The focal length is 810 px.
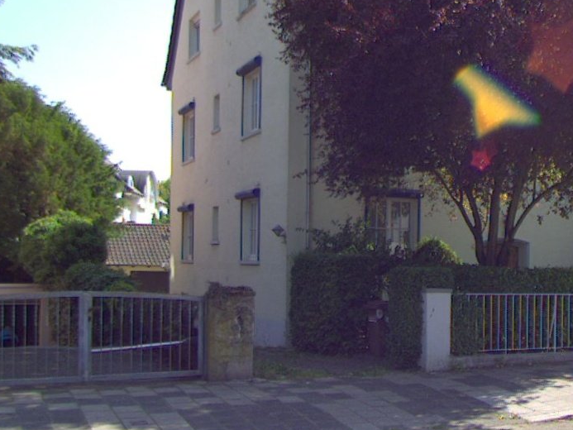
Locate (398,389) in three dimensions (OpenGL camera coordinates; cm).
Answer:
(134, -200, -954)

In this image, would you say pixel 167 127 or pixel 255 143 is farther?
pixel 167 127

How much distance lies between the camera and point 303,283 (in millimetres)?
15472

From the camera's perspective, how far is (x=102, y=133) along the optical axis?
36.9 metres

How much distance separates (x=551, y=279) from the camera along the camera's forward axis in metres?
13.0

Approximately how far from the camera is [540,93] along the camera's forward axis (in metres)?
10.8

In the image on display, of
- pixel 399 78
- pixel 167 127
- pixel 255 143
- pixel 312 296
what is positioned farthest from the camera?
pixel 167 127

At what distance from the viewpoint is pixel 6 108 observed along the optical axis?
2991 cm

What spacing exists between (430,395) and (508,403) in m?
0.91

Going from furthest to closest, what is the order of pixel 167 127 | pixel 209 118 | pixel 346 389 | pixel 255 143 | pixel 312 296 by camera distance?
pixel 167 127, pixel 209 118, pixel 255 143, pixel 312 296, pixel 346 389

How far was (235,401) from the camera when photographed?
28.4 feet

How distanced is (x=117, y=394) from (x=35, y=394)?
843mm

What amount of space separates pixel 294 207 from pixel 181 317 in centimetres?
646

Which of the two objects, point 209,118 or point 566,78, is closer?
point 566,78

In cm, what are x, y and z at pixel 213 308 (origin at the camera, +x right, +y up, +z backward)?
(-90, -116, -1059)

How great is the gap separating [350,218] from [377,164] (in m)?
2.68

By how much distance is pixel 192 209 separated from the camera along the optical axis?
24584 millimetres

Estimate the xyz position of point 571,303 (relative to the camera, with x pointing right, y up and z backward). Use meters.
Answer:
(4.75, -1.39, -13.04)

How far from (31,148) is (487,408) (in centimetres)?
2554

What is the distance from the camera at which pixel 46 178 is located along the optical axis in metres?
29.3

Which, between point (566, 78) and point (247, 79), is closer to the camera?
point (566, 78)

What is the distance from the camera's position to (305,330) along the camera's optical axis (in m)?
15.4

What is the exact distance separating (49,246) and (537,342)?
1545cm
